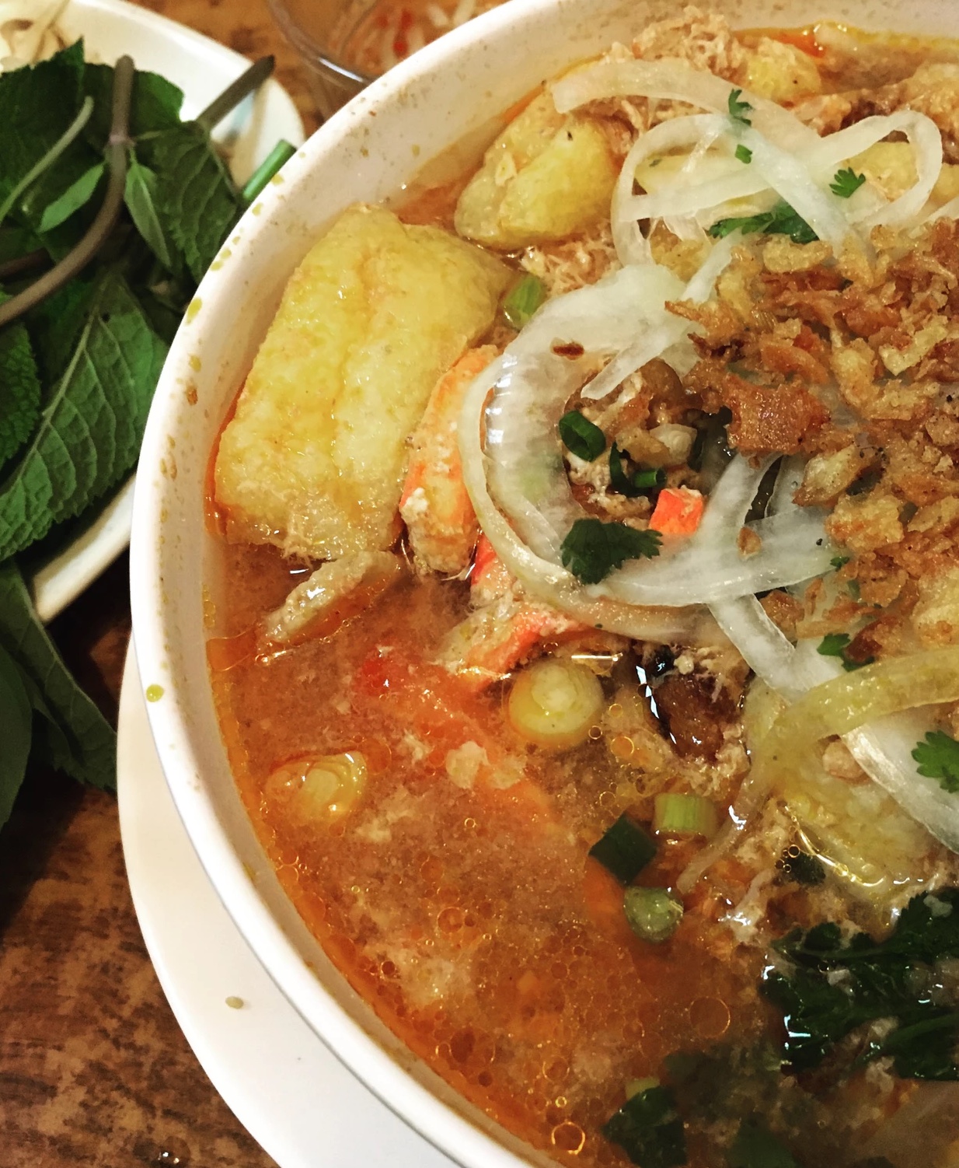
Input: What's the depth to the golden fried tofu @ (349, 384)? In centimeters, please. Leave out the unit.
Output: 20.4
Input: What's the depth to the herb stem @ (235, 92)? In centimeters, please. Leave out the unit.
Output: 29.1
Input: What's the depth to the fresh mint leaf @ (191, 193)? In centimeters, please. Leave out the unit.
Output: 27.4
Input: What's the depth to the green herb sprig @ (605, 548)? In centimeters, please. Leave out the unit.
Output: 19.2
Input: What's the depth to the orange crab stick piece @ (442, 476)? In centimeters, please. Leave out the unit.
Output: 20.1
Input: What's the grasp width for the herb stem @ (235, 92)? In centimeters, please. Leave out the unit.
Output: 0.4
